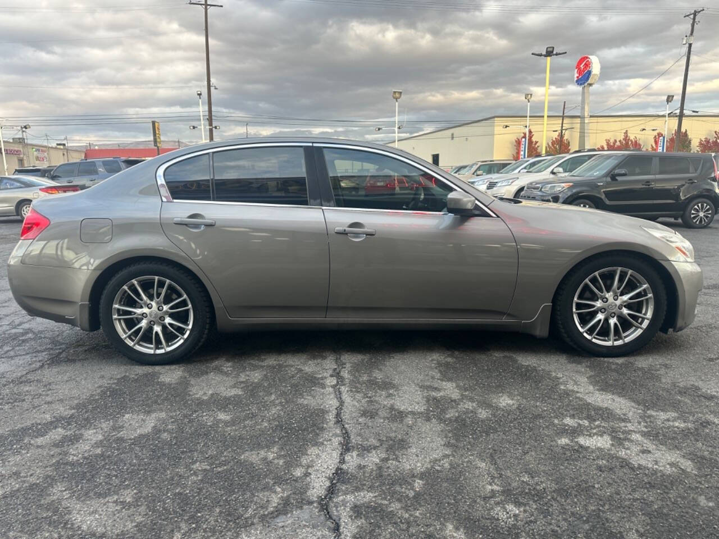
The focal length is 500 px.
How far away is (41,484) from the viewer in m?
2.22

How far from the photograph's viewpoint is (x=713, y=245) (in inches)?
354

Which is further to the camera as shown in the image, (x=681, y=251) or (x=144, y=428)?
(x=681, y=251)

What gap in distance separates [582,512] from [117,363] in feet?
10.3

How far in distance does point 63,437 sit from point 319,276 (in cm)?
174

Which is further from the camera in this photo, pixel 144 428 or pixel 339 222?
pixel 339 222

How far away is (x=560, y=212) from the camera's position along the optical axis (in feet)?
12.1

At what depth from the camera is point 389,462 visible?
237 cm

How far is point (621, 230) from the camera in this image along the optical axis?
363cm

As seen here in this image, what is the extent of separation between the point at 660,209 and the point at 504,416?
10.1m

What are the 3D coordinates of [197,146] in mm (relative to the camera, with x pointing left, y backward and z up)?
(1189, -3699, 905)

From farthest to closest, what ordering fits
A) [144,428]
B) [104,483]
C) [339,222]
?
1. [339,222]
2. [144,428]
3. [104,483]

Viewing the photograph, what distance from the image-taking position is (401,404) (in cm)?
296

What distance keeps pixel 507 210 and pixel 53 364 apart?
3.49 metres

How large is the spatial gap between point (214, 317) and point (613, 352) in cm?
293

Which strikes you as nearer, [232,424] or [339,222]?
[232,424]

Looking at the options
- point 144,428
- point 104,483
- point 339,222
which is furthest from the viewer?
point 339,222

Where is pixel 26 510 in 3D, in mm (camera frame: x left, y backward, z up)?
(1349, -2039, -976)

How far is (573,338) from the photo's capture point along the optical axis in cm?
366

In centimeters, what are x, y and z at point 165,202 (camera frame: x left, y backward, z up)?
(136, -354, 47)

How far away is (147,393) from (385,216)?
192cm

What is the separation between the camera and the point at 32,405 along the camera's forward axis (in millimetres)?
3010

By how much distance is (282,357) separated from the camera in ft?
12.3
